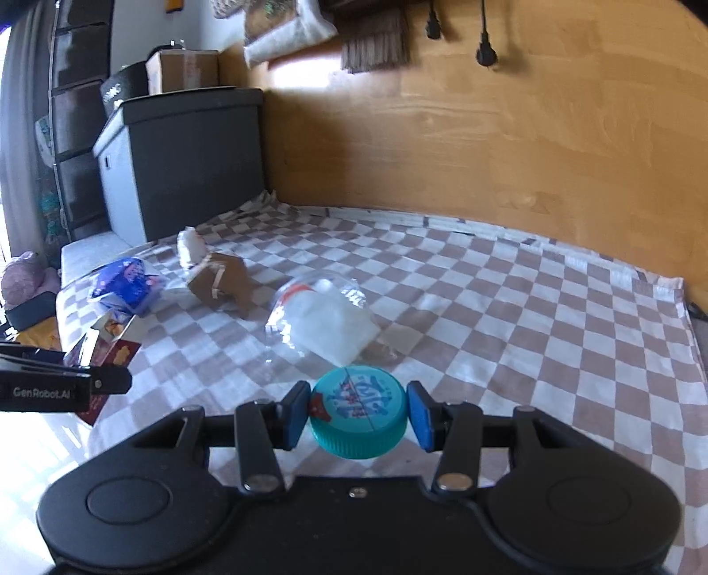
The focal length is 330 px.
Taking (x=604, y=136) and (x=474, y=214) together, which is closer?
(x=604, y=136)

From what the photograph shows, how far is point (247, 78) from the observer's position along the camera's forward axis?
2.339 feet

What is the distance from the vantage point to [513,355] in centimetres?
28.5

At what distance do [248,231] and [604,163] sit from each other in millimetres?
697

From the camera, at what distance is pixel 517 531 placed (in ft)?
0.13

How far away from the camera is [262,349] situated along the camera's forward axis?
12.34 inches

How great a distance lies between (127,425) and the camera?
0.21 metres

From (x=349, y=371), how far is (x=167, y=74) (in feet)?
3.38

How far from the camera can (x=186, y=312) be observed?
386mm

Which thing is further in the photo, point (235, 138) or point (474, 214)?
point (235, 138)

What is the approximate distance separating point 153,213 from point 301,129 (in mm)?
388

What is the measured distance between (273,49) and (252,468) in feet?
2.52

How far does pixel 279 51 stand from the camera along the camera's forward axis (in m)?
0.54

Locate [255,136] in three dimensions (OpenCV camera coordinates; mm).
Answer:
(-272, -439, 739)

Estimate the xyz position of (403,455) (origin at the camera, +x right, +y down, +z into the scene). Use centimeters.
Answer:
(2.8, 9.9, 20.3)

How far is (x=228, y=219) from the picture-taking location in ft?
2.40

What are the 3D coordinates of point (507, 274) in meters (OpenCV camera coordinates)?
(0.206, -0.047, 0.431)

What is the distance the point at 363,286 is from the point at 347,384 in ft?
0.94

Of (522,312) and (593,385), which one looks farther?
(522,312)

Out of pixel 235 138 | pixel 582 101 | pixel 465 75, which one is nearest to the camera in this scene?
pixel 582 101

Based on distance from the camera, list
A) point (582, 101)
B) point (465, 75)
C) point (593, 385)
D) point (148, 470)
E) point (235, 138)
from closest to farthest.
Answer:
1. point (148, 470)
2. point (593, 385)
3. point (582, 101)
4. point (465, 75)
5. point (235, 138)

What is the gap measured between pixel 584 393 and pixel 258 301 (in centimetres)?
37.5

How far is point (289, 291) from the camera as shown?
12.93 inches
